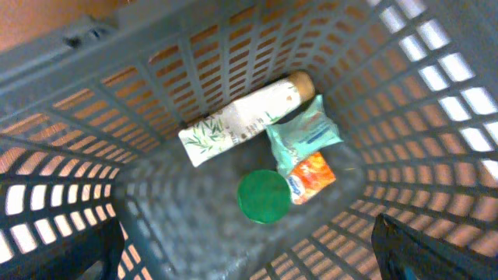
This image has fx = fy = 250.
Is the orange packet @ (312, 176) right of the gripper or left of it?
Right!

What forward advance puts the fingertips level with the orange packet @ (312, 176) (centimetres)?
24.5 centimetres.

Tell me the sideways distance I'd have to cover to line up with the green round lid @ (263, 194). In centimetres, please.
From here, 1.7 centimetres right.

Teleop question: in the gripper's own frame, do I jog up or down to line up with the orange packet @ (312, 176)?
You'd move down.

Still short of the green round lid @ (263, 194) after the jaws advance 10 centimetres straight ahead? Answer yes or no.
Yes

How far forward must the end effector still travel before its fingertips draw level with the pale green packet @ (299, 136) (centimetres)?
About 26.3 centimetres.

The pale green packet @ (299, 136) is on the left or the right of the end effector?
Going by the photo, right.

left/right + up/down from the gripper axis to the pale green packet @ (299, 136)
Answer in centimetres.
Shift 7.3 centimetres right and 8.5 centimetres down.

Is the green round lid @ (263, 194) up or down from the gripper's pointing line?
It's down.

